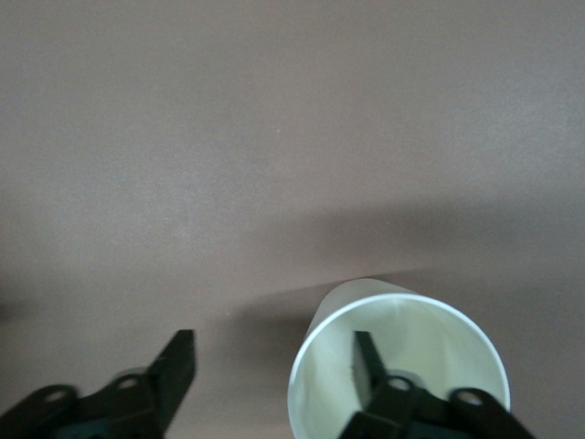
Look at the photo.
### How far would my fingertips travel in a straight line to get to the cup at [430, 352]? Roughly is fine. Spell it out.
nine centimetres

